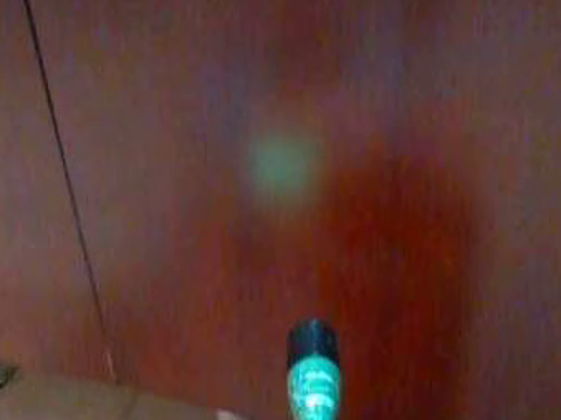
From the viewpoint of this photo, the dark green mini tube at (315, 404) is 8 inches away.
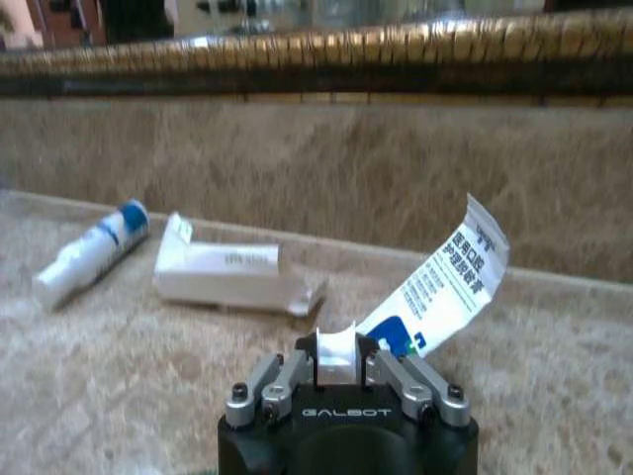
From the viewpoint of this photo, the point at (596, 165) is 11 inches away.
